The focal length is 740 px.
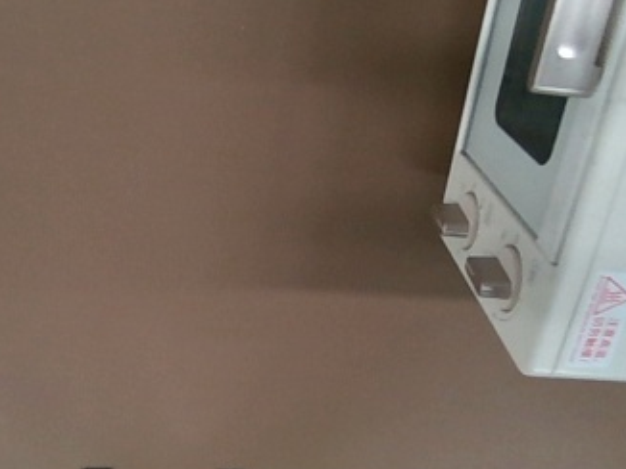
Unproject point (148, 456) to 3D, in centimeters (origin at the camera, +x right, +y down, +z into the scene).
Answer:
(-14.7, 19.9, 64.8)

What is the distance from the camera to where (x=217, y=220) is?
0.553 meters

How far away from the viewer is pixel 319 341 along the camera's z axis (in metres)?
0.616

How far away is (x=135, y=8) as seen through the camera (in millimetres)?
476

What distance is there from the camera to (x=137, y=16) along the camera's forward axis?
47.8cm

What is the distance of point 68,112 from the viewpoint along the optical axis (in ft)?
1.637

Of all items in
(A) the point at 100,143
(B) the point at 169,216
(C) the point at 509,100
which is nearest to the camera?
(C) the point at 509,100

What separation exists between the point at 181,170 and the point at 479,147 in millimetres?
205

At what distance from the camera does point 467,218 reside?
486 millimetres

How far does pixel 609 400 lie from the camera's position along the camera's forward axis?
68.5 cm

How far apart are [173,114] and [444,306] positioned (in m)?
0.269

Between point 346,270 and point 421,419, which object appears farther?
point 421,419

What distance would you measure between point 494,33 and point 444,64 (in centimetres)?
5.1

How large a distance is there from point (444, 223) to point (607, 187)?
0.144 m

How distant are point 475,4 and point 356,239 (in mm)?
186

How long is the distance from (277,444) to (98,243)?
25.0cm

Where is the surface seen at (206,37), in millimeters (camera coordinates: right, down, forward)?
(-72, -132, 492)

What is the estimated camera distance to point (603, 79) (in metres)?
0.332

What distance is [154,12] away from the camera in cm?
47.9

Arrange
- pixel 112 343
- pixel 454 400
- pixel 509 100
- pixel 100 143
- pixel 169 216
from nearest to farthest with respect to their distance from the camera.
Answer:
1. pixel 509 100
2. pixel 100 143
3. pixel 169 216
4. pixel 112 343
5. pixel 454 400

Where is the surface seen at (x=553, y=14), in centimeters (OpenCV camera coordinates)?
(10.1, -9.3, 32.9)

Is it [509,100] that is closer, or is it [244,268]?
[509,100]

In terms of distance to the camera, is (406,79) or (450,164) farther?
(450,164)
